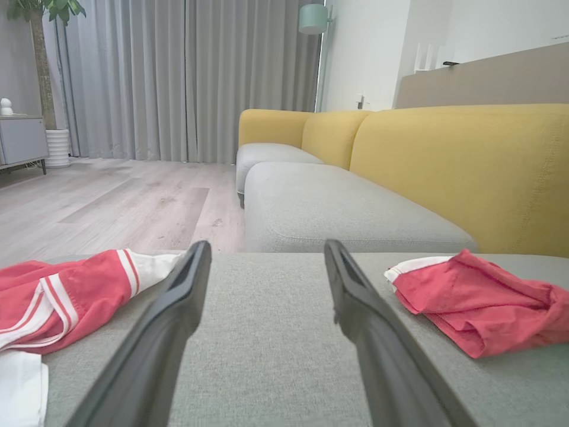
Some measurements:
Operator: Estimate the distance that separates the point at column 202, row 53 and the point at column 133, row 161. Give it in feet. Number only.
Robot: 4.8
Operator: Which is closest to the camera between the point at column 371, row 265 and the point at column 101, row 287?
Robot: point at column 101, row 287
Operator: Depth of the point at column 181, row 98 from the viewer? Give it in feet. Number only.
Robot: 11.0
